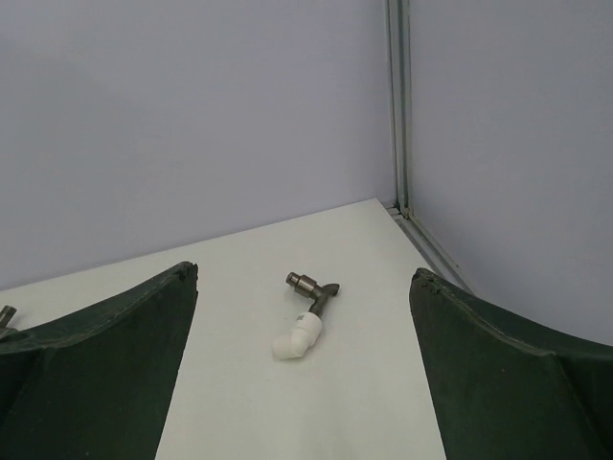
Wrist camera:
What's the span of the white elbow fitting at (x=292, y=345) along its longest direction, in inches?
2.9 in
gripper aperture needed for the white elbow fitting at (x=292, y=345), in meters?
0.031 m
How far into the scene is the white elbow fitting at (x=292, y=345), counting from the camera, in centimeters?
47.7 cm
